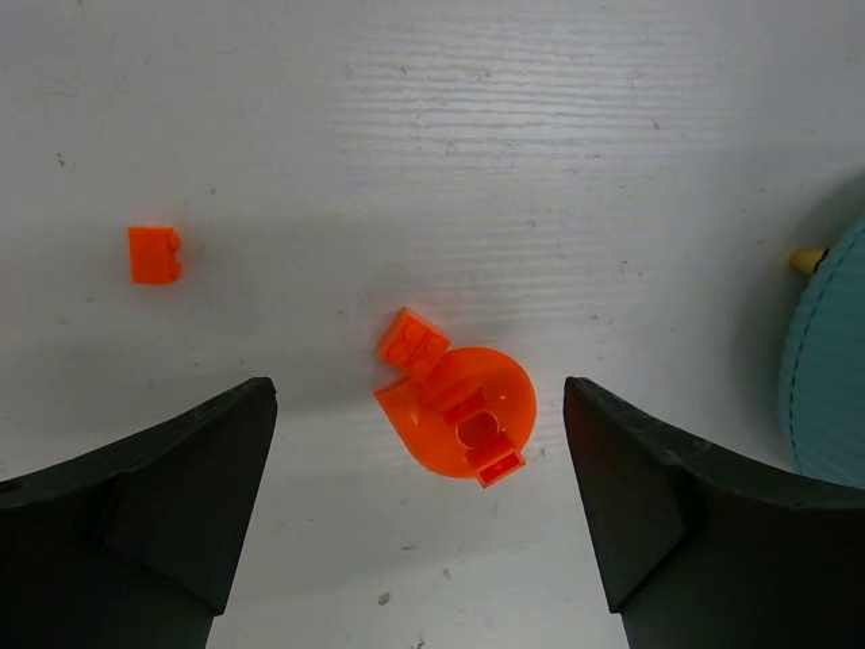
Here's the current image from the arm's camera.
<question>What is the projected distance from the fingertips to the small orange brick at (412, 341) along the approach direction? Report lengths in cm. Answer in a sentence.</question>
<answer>Projected onto the approach axis, the distance from the fingertips to the small orange brick at (412, 341) comes to 1.6cm.</answer>
